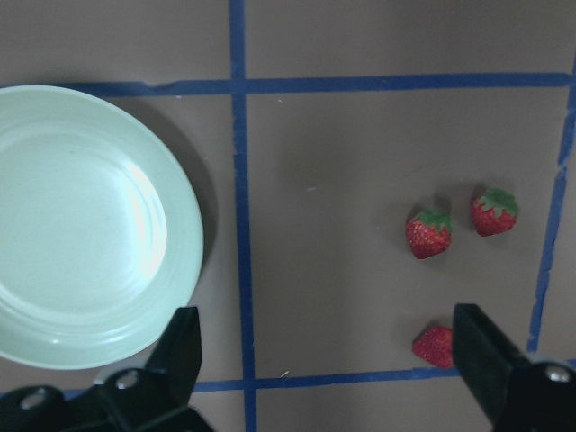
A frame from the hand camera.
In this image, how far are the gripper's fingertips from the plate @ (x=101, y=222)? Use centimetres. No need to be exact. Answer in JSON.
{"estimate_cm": 21}
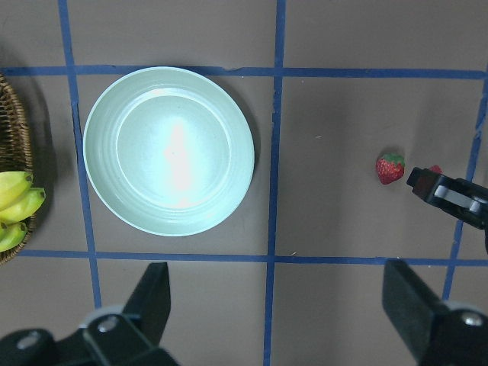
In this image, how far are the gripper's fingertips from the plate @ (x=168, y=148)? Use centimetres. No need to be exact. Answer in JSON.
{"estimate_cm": 30}
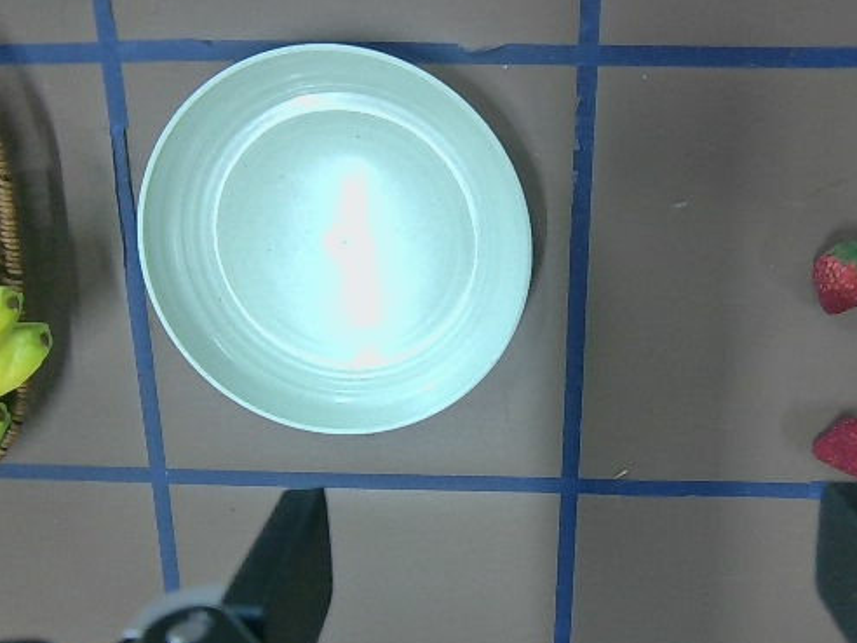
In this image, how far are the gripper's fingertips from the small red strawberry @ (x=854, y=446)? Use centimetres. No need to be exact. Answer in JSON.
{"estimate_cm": 33}
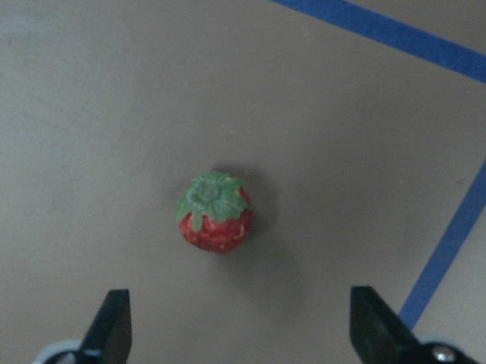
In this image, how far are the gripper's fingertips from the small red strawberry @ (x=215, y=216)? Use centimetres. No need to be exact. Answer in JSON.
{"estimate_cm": 4}
